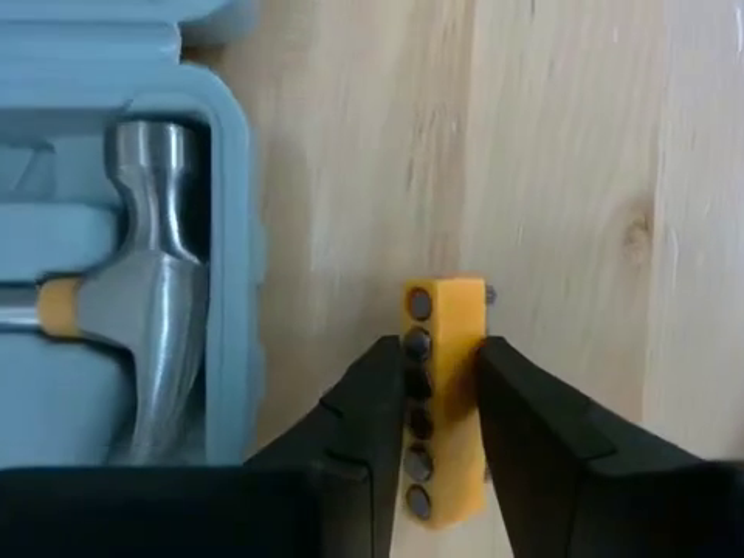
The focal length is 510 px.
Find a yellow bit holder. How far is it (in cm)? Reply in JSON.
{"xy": [445, 312], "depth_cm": 10.0}
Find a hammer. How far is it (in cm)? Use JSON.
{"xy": [129, 307], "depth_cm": 9.5}
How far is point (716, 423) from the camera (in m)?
0.119
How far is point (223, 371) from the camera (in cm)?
9.5
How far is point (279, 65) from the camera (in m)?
0.118
